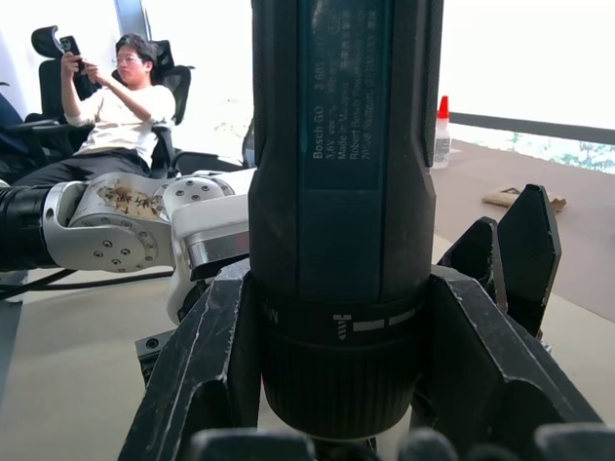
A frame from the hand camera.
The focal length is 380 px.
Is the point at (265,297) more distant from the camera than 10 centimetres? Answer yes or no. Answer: no
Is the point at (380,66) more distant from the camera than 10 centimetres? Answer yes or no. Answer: no
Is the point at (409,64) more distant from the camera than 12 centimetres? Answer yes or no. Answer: no
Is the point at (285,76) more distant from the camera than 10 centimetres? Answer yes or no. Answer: no
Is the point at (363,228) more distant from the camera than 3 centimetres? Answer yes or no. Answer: yes
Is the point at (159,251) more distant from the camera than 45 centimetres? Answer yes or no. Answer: no
